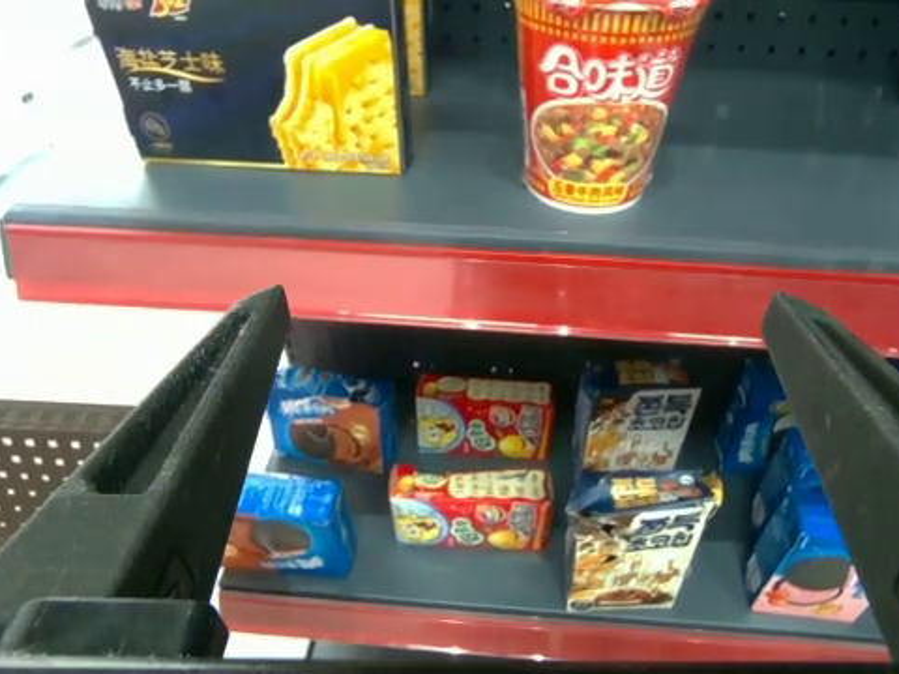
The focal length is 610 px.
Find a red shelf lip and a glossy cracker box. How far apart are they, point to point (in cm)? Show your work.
Red shelf lip: pixel (362, 281), depth ≈ 30.8 cm
Glossy cracker box: pixel (259, 81), depth ≈ 32.1 cm
Offset across the image ≈ 12.2 cm
Depth offset = 32.1 − 30.8 = 1.3 cm
Straight-line distance = √(offset across the image² + depth offset²) = √(12.2² + 1.3²) = 12.3 cm
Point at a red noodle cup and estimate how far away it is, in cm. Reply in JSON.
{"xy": [604, 47], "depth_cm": 26.3}
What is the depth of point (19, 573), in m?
0.066
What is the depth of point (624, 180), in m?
0.315
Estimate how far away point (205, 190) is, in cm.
33.1
